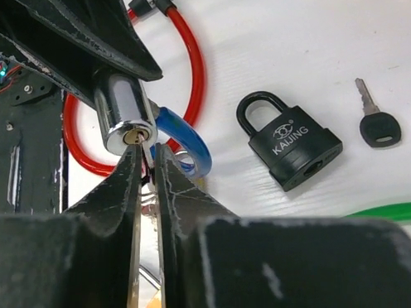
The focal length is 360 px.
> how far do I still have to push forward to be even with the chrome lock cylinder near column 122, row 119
0.4 in.
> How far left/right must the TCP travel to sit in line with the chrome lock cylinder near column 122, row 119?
Left by 0.4 in.
